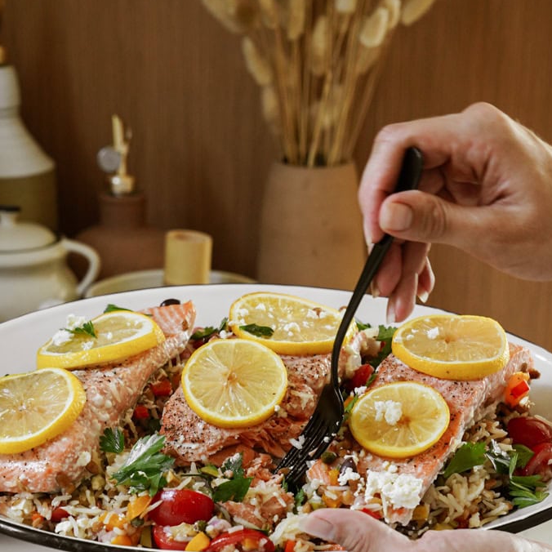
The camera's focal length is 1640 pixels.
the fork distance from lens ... 82.3 centimeters.
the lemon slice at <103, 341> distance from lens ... 85.4 centimeters.
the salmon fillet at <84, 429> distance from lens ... 81.1 centimeters.
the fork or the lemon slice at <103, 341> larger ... The fork.
